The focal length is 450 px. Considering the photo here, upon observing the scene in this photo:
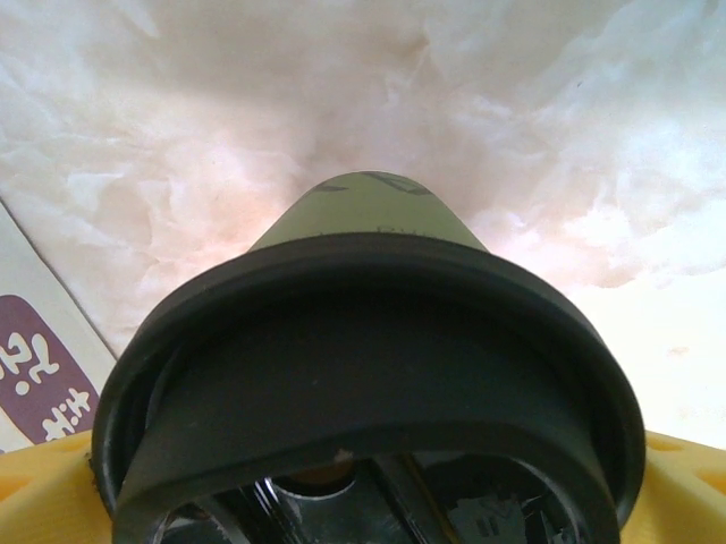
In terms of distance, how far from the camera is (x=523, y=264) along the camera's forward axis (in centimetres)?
17.3

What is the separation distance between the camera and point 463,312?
0.212ft

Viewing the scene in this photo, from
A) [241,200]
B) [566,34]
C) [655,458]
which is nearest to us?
[655,458]

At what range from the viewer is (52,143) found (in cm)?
15.7

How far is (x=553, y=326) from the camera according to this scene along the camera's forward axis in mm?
64

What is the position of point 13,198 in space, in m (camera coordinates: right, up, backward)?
(-0.132, 0.029, -0.166)

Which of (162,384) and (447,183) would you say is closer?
(162,384)

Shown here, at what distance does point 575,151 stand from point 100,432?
15.8 centimetres

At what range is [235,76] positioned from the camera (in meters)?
0.146

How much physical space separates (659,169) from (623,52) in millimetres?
43

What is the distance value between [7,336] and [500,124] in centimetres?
18.4

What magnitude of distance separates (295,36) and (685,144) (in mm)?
136

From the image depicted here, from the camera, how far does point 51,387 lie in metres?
0.162

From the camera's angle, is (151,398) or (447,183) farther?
(447,183)

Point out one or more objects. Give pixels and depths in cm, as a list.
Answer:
- takeout coffee (363, 340): 5.8 cm

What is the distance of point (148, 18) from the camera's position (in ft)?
0.456

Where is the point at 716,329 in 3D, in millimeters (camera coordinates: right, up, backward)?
(147, -22, -184)

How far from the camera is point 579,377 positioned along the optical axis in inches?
2.71
